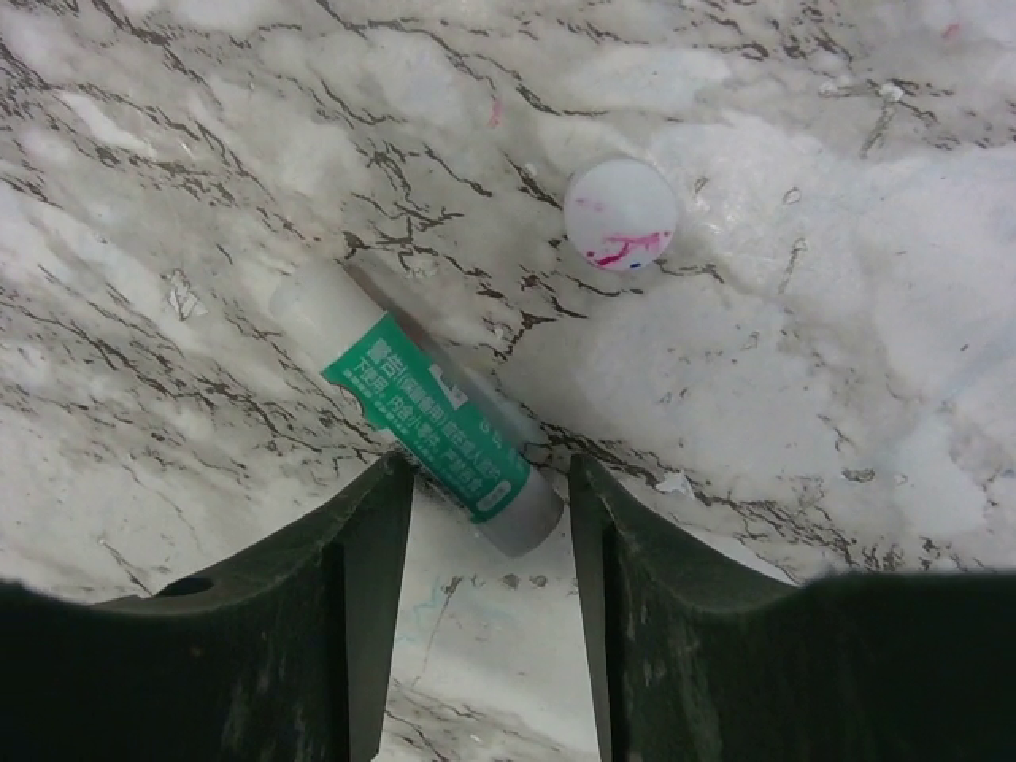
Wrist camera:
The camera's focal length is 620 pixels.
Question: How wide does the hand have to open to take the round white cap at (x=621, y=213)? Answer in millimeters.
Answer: Roughly 20 millimeters

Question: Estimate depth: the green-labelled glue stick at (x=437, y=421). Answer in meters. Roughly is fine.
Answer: Roughly 0.13 meters

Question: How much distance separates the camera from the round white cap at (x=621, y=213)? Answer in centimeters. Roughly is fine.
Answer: Roughly 11 centimeters

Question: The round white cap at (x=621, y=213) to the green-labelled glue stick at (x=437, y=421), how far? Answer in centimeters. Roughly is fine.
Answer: Roughly 6 centimeters

